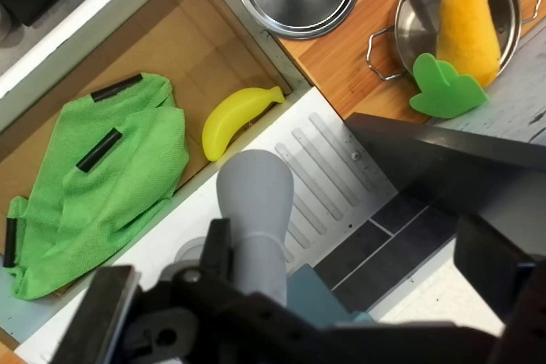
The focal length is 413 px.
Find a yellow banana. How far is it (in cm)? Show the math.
Location: (237, 118)
Endpoints: (202, 147), (267, 88)
Size in pixels = √((267 - 202)² + (147 - 88)²) = 88 px
Real size ≈ 8.6 cm
Distance = focal length × real size / size in pixels = 413 × 8.6 / 88 = 40.4 cm
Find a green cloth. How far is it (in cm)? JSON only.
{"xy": [124, 169], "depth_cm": 37.6}
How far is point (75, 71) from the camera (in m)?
0.39
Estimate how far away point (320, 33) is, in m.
0.32
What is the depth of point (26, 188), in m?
0.41
